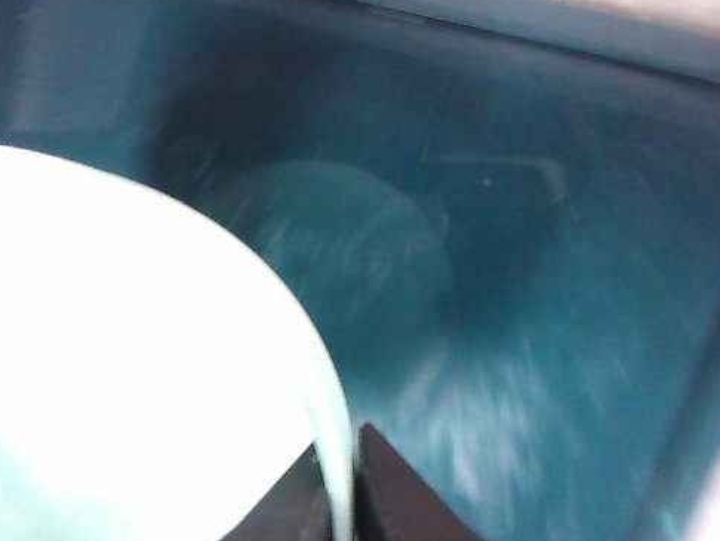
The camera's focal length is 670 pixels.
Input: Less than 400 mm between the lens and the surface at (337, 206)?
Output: yes
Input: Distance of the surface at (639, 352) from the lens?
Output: 177 mm
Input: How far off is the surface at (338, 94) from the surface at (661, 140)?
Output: 83 mm
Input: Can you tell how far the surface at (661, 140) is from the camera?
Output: 168 mm
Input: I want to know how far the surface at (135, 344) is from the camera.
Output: 154 mm
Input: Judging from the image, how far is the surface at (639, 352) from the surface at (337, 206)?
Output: 89 mm
